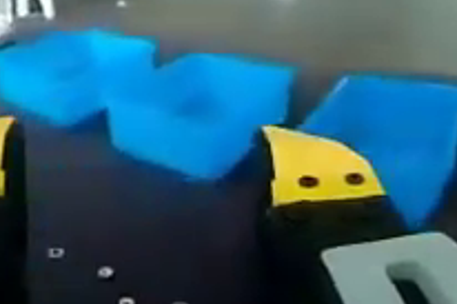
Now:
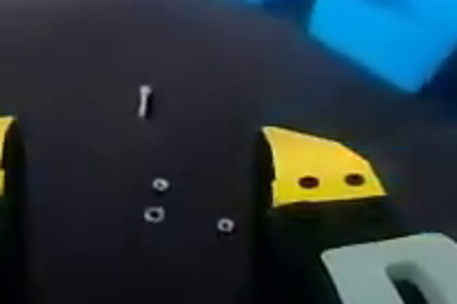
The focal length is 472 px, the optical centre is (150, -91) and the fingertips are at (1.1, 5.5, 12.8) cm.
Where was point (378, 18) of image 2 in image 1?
[179, 123]
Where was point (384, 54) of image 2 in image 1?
[187, 152]
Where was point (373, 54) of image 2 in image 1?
[176, 154]
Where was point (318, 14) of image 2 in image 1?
[115, 129]
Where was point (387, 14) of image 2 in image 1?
[188, 117]
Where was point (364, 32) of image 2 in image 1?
[165, 136]
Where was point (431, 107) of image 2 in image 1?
[239, 191]
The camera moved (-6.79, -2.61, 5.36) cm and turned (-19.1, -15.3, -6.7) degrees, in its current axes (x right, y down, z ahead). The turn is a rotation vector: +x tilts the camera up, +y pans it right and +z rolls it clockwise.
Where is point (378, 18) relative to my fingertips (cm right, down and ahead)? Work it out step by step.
Match in image 1: (179, 123)
Lens distortion: too large to triangulate
Estimated depth ≈ 30.3 cm
Right of the camera ≈ 16.3 cm
Down from the camera ≈ 7.8 cm
From the fingertips = (right, down, depth) - fingertips = (16.3, 7.8, 30.3) - (1.1, 5.5, 12.8) = (15.2, 2.3, 17.5) cm
Between the fingers? no
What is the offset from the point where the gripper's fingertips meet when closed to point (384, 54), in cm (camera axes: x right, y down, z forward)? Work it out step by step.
Match in image 1: (187, 152)
Lens distortion: too large to triangulate
Estimated depth ≈ 30.2 cm
Right of the camera ≈ 17.1 cm
Down from the camera ≈ 10.6 cm
From the fingertips = (right, down, depth) - fingertips = (17.1, 10.6, 30.2) - (1.1, 5.5, 12.8) = (16.0, 5.1, 17.4) cm
Between the fingers? no
